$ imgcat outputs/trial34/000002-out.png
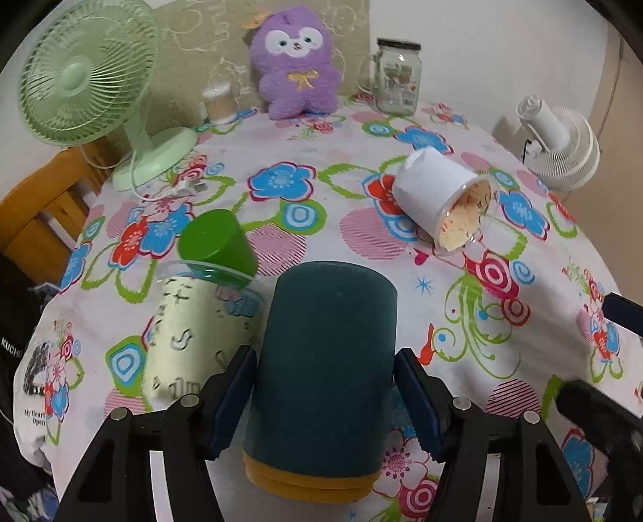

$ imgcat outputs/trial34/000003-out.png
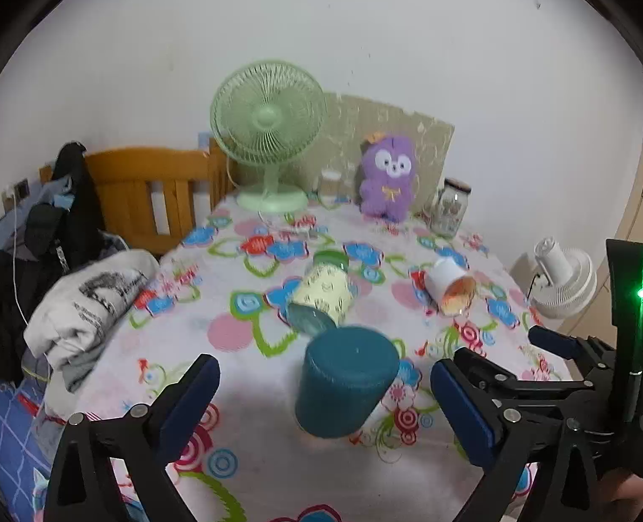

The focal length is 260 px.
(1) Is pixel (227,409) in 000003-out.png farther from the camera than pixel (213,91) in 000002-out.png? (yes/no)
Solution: no
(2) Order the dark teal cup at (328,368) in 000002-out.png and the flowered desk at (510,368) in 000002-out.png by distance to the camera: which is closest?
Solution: the dark teal cup
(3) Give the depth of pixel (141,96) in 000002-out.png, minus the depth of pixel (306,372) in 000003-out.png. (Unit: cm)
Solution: 6.9 centimeters
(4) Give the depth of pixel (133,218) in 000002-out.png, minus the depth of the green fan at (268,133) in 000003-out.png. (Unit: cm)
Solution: -15.7 centimeters
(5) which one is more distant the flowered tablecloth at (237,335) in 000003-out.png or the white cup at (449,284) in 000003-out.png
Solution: the white cup
